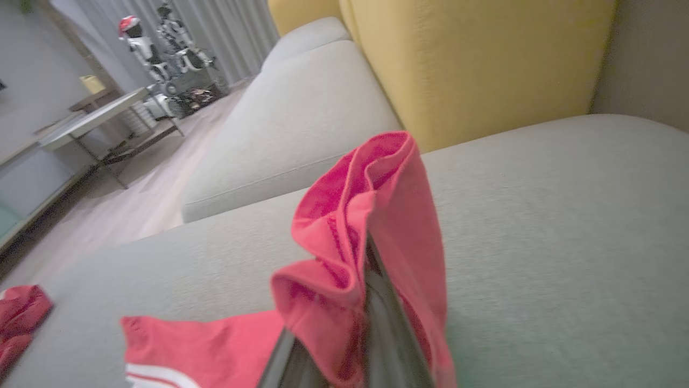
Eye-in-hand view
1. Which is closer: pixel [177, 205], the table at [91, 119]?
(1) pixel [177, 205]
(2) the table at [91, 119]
1
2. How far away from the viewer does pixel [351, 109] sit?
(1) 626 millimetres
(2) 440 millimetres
1
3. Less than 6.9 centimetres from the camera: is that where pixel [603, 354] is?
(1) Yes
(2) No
2
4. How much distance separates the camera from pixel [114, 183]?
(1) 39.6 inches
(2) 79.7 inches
2
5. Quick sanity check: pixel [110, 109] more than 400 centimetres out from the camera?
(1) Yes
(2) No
2
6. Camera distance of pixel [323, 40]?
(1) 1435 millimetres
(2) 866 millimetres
1
